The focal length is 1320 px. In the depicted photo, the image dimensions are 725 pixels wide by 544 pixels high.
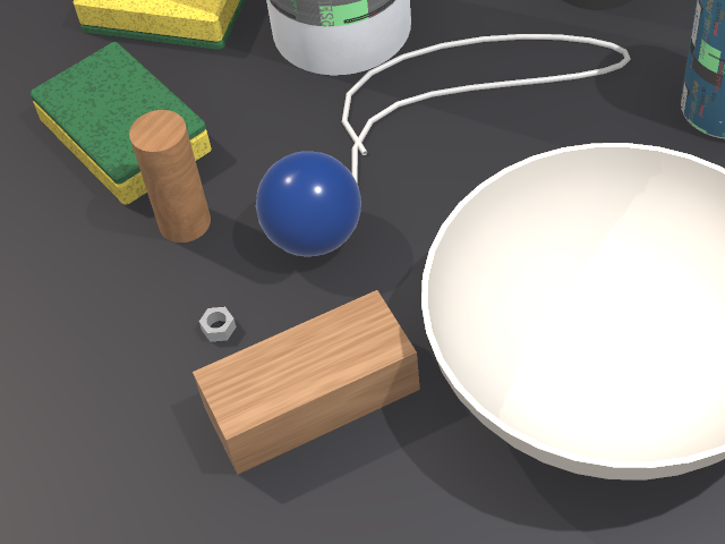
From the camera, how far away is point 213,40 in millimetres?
826

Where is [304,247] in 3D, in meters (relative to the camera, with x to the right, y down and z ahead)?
(-0.031, -0.013, 0.699)

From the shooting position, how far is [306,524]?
0.63 meters

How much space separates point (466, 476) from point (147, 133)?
9.48 inches

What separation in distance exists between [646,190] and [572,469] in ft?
0.58

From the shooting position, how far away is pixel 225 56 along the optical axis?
0.83 meters

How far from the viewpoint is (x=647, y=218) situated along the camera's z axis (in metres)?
0.69

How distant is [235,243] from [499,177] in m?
0.16

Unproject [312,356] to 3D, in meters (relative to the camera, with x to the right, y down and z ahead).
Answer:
(-0.025, 0.041, 0.648)

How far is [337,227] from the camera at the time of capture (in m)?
0.69

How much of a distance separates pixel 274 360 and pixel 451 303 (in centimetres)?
9.3

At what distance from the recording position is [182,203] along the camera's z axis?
0.72 meters

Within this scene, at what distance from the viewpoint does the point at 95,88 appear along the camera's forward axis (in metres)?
0.79

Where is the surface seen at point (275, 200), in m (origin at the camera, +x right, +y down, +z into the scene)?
(-0.045, -0.038, 0.690)

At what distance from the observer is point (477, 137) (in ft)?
2.53

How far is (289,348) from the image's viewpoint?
65.1cm

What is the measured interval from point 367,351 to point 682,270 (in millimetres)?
173

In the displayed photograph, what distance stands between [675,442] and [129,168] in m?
0.33
